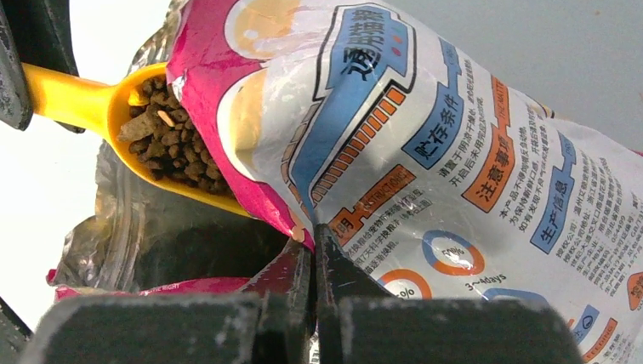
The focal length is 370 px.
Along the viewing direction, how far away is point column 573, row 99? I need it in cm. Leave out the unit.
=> 32.1
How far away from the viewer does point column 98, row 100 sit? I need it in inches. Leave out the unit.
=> 6.4
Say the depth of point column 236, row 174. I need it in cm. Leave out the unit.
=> 11.4
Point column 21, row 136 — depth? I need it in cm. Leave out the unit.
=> 38.6
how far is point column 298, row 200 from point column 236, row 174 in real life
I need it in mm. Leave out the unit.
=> 22
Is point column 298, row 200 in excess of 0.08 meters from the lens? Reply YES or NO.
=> YES
